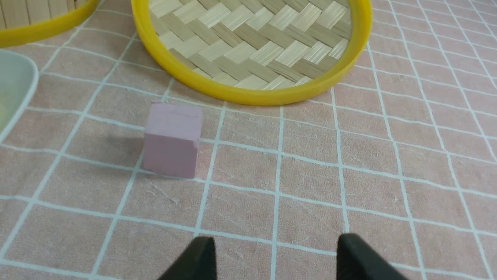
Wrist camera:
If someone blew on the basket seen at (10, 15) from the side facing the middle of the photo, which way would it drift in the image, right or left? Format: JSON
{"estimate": "left"}
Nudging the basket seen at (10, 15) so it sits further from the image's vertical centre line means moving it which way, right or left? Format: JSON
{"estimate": "left"}
